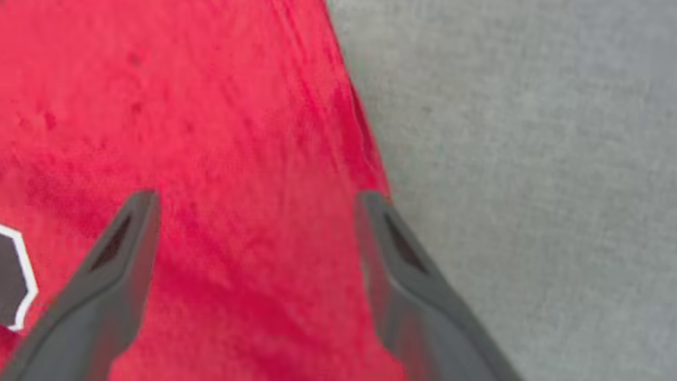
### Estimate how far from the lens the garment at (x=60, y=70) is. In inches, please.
6.9

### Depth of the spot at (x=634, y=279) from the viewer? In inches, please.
8.6

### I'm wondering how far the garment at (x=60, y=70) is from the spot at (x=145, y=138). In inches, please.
1.7

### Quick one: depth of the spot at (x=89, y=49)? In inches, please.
7.0

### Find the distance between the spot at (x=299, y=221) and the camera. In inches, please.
7.5

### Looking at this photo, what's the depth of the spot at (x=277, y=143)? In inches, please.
7.4

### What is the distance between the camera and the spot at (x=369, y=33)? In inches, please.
7.6

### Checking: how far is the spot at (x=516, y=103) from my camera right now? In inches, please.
8.0

